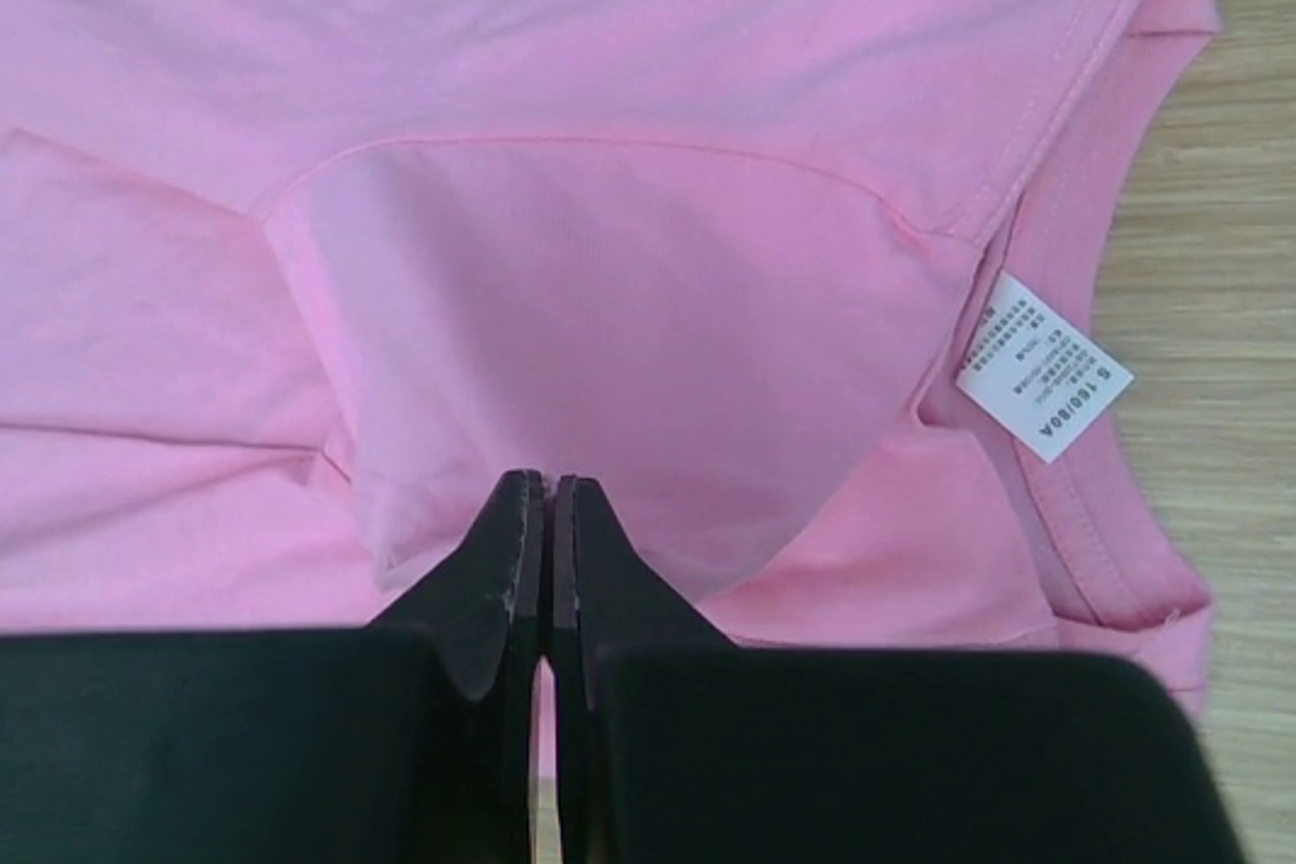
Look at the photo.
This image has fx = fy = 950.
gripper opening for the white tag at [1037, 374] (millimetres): 36
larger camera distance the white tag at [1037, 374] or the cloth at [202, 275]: cloth
